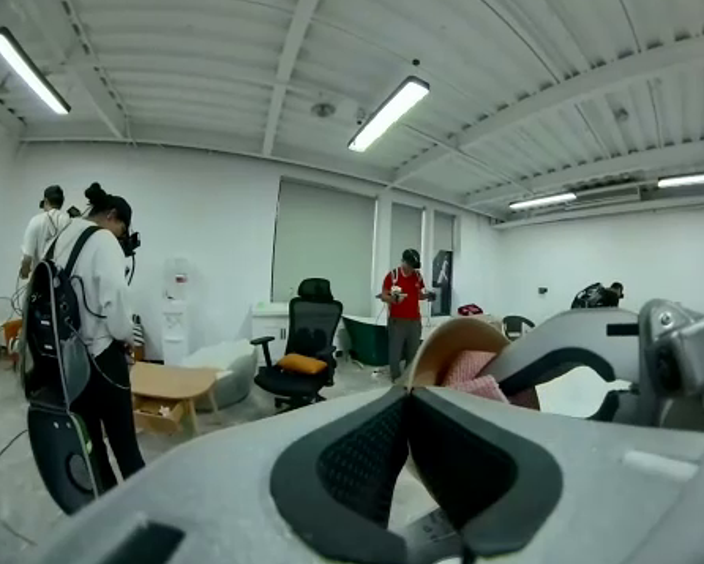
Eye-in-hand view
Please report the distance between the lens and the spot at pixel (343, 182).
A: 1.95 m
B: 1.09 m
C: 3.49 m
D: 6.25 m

C: 3.49 m

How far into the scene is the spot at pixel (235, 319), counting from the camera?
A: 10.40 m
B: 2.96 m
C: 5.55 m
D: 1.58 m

B: 2.96 m

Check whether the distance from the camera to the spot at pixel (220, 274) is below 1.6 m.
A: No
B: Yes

A: No

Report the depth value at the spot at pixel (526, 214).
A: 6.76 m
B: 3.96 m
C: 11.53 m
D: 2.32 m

B: 3.96 m

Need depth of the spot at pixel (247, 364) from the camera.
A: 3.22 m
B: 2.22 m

B: 2.22 m

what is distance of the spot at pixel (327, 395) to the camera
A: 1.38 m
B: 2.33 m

B: 2.33 m

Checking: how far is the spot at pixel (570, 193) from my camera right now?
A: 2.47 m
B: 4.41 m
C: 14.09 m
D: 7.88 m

A: 2.47 m

